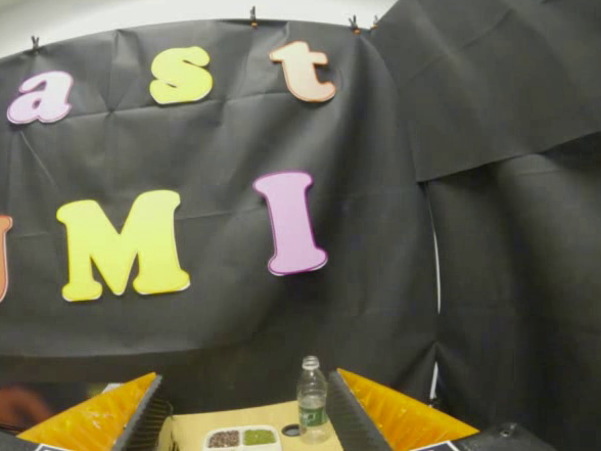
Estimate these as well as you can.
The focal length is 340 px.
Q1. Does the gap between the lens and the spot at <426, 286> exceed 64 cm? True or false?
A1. true

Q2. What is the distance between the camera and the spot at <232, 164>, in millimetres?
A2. It's roughly 842 mm from the lens.

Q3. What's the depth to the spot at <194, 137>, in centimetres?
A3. About 83.3 cm.

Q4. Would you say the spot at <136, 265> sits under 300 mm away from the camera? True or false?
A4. false

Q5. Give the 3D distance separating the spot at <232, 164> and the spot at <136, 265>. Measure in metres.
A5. My estimate is 0.390 m.

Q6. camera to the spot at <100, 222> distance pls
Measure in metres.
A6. I'd estimate 0.724 m.

